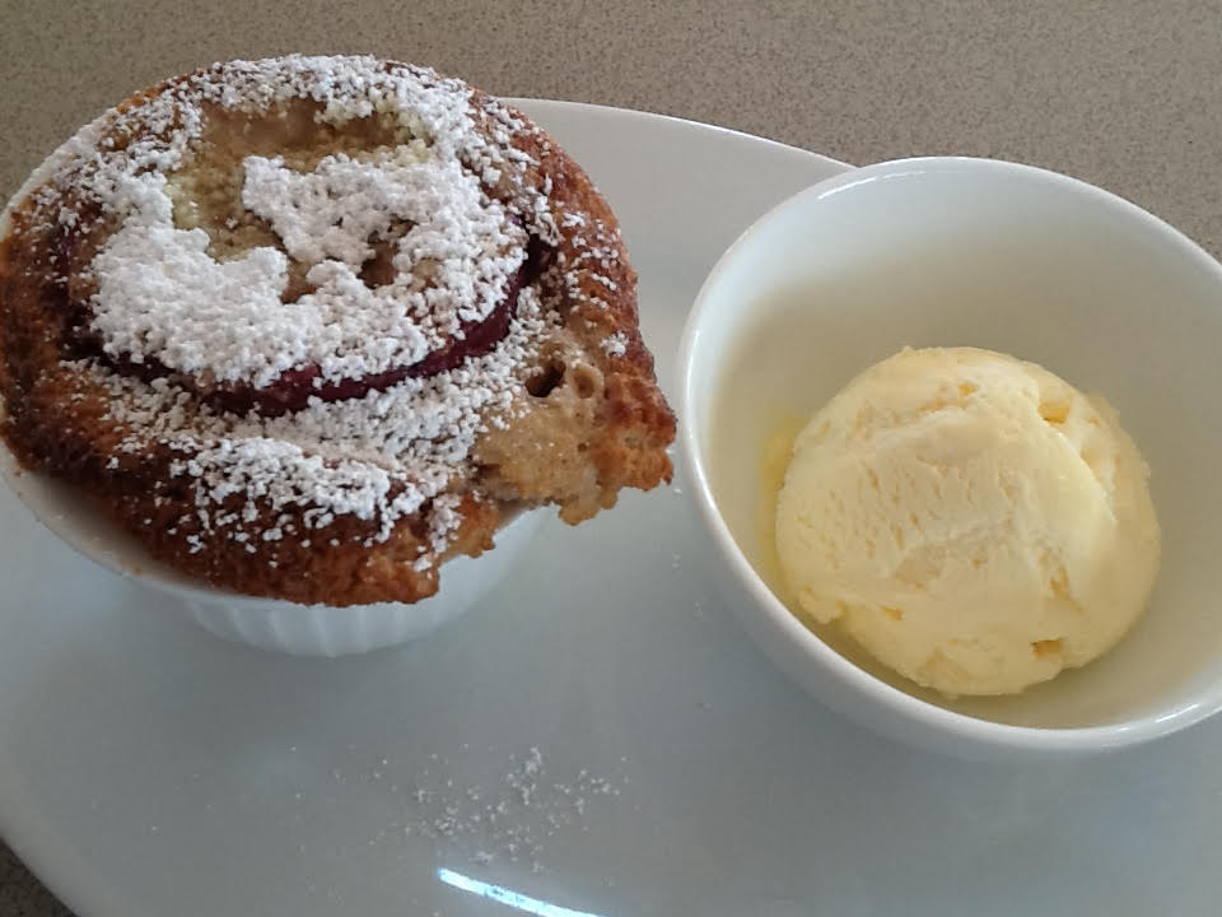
**Question:** Quick check: width of the vanilla ice cream scoop? Round it.
**Answer:** Maybe 0.06 m.

**Question:** In this picture, how far from the camera is the vanilla ice cream scoop? Round it.
**Answer:** Roughly 0.24 m.

